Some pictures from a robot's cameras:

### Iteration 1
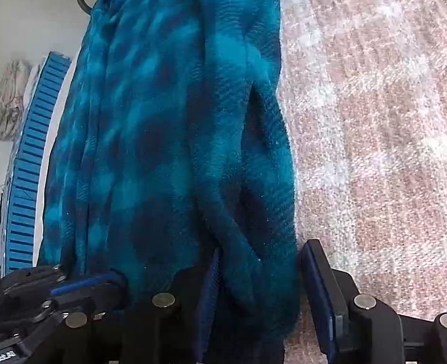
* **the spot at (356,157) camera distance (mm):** 124
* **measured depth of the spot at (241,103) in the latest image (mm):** 141
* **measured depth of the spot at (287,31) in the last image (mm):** 164

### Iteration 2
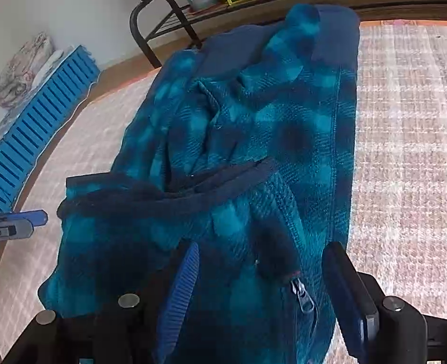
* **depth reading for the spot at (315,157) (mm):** 208
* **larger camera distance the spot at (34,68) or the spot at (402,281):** spot at (34,68)
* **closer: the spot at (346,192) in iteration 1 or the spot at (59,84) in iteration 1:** spot at (346,192) in iteration 1
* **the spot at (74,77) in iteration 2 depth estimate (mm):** 1807
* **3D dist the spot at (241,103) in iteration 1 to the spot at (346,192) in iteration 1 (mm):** 66
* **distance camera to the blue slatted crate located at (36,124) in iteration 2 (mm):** 1622
